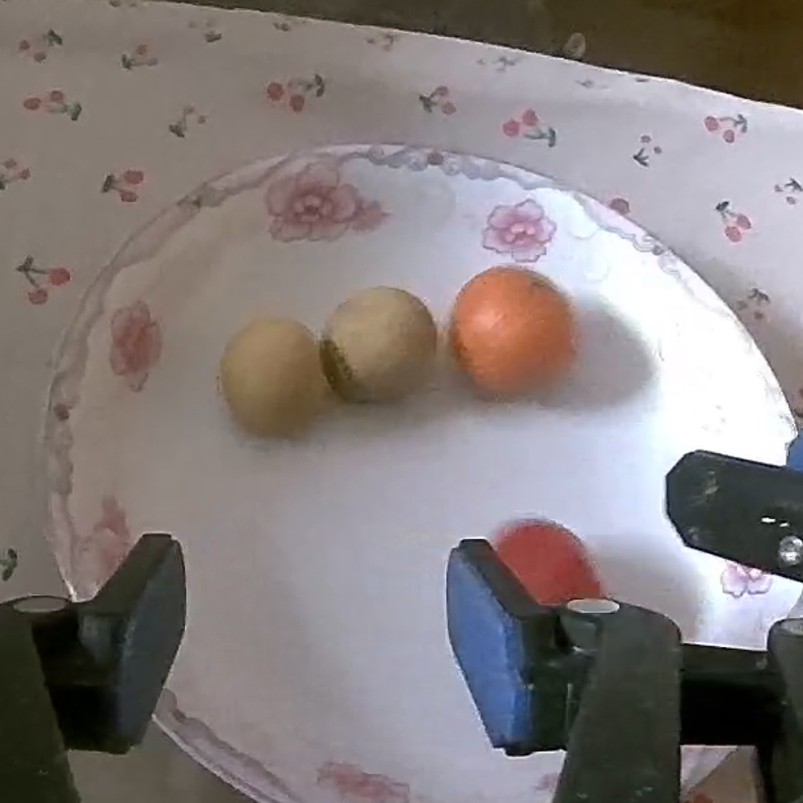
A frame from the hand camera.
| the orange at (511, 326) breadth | 3.3 cm |
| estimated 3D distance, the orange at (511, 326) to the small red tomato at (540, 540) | 5.4 cm |
